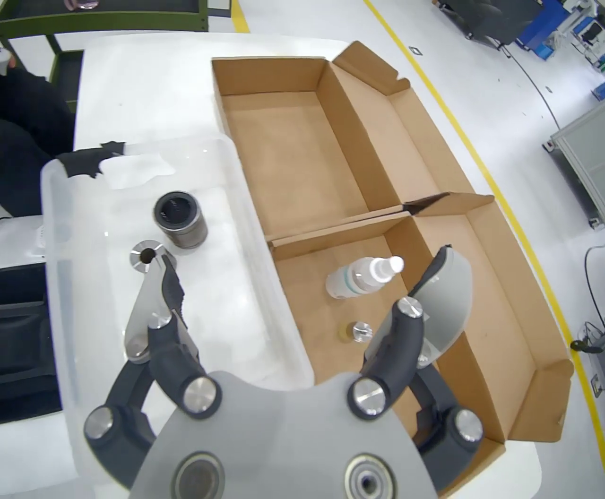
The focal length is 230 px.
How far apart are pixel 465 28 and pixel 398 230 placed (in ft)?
12.073

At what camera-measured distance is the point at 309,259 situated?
0.337 metres

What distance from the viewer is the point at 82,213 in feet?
0.962

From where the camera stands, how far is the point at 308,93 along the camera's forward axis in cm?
45.3

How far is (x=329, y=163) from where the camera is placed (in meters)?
0.403

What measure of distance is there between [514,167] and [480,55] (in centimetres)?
162.9

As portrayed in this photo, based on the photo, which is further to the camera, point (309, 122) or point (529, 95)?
point (529, 95)

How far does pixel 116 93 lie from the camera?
14.62 inches

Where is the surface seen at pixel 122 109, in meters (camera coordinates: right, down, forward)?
(-0.288, -0.220, 0.363)

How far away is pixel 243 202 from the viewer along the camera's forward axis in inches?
9.75

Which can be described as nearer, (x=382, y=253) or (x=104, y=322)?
(x=104, y=322)

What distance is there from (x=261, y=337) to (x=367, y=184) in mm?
289

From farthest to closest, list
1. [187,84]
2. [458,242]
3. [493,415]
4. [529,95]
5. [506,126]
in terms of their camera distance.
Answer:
[529,95] → [506,126] → [187,84] → [458,242] → [493,415]

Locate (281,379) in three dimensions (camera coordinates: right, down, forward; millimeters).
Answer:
(-16, 174, 278)

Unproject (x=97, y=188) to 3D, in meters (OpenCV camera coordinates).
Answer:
(-0.243, -0.064, 0.270)

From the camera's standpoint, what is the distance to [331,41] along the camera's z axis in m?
0.537

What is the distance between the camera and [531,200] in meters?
1.476

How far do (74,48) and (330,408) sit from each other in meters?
1.824

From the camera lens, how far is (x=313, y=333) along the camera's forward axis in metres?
0.303

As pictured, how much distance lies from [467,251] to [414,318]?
1.250ft

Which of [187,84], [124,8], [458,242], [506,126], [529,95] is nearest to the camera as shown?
[458,242]

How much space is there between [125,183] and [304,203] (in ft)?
0.801

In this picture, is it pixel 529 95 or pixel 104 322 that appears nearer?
pixel 104 322
